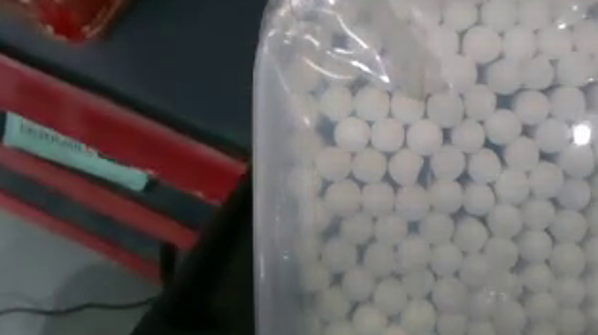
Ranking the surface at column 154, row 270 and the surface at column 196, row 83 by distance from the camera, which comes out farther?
The surface at column 154, row 270 is farther.
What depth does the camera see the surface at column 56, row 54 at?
It's roughly 14.7 inches from the lens.
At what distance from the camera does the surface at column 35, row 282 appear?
Around 51.4 inches.
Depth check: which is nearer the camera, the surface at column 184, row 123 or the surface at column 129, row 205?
Should be the surface at column 184, row 123.
